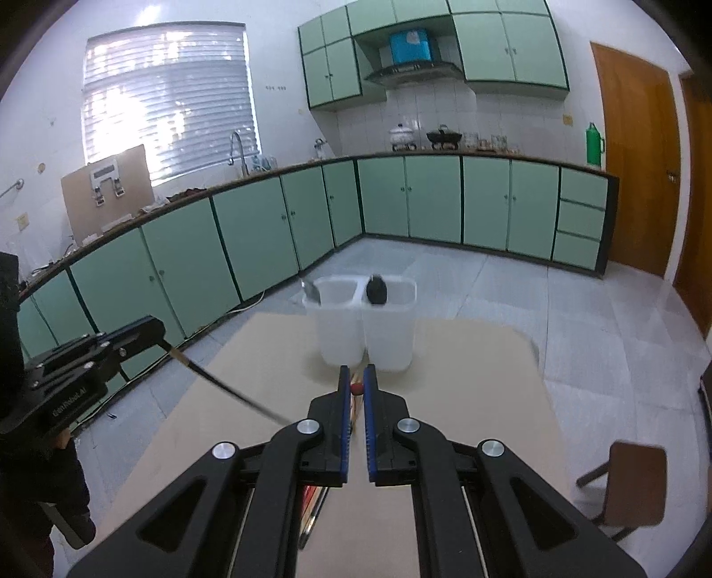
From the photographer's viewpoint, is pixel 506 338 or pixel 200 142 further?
pixel 200 142

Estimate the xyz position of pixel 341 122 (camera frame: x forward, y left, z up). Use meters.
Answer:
(2.561, 0.162, 2.016)

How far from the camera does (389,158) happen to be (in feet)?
6.526

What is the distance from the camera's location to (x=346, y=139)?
2660 mm

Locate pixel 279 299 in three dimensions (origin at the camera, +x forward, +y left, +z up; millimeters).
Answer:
(1708, 489, 23)

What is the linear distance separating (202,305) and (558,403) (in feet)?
5.847

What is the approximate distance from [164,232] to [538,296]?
208.6cm

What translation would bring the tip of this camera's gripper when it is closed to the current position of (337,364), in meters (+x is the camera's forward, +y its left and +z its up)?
(0.293, 0.030, -0.060)

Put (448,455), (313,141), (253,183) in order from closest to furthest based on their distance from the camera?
(448,455)
(253,183)
(313,141)

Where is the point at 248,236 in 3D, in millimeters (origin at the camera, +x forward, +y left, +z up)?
(1522, 643, 401)

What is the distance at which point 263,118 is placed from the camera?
6.121 ft

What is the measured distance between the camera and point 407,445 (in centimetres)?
7.0

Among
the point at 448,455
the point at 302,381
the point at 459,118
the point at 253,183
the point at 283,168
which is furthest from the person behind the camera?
the point at 459,118

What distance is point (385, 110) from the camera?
224.5 cm

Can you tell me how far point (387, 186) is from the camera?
2.140m

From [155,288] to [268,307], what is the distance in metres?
0.704

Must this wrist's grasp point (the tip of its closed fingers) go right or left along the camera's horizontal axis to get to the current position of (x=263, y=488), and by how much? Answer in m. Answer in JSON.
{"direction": "left", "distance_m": 0.022}

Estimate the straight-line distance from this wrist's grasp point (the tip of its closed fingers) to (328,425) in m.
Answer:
0.050

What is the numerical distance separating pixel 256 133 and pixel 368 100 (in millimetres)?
1134

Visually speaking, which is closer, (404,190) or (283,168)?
(283,168)

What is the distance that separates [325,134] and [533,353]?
2886mm

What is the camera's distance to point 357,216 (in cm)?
238.4

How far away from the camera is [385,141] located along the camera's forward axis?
7.999 ft

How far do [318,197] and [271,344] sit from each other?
1.666 metres

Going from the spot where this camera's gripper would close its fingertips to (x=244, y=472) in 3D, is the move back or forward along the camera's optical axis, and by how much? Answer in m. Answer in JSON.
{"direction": "back", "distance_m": 0.070}

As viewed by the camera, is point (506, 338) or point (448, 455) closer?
point (448, 455)

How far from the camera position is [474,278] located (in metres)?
1.634
